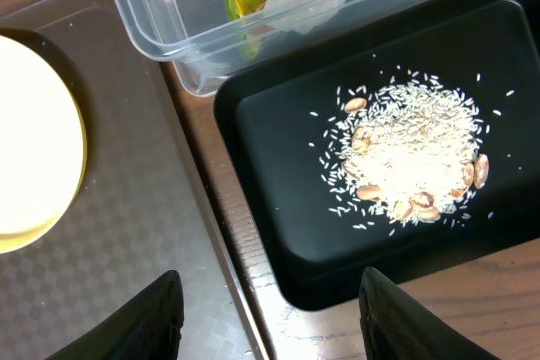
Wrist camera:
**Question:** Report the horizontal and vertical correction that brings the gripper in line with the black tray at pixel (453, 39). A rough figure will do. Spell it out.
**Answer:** right by fifteen centimetres and up by seven centimetres

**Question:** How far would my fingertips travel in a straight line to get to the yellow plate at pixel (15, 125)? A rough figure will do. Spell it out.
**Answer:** thirty centimetres

